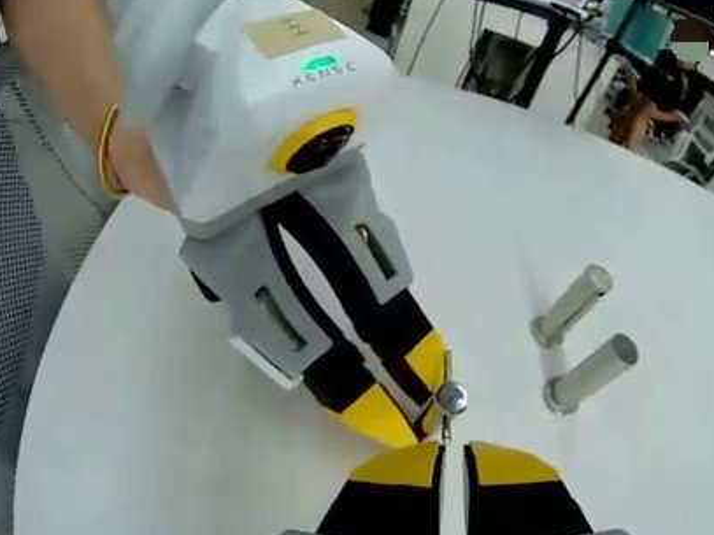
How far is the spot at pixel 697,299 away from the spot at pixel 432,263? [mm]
About 313 mm
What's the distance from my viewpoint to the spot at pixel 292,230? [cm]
About 15.3 cm
